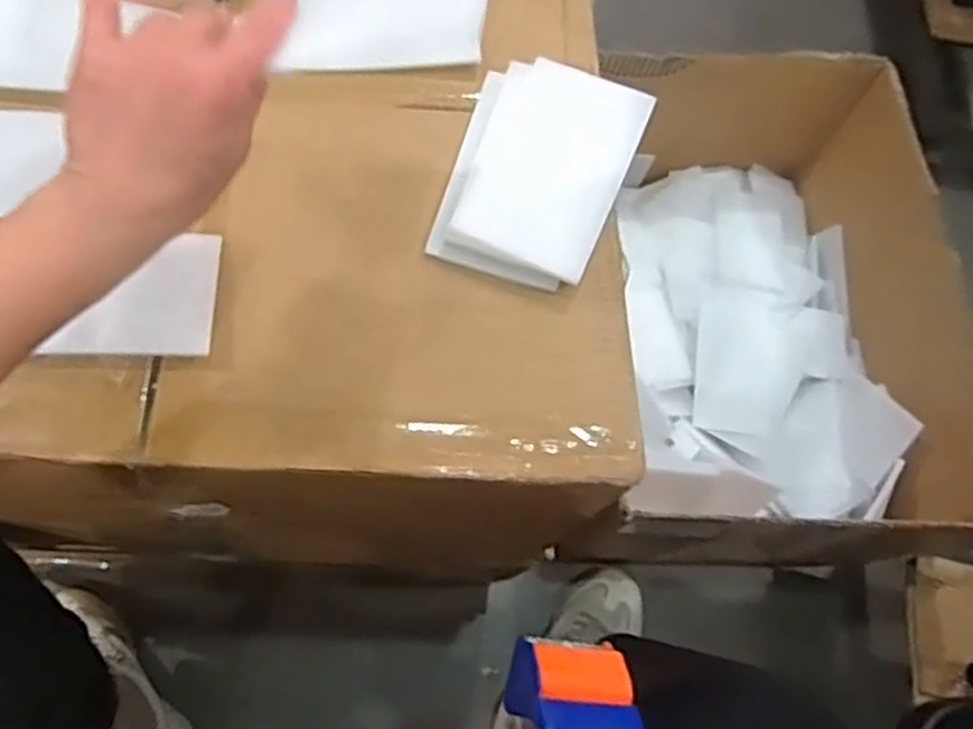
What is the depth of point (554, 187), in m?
0.482
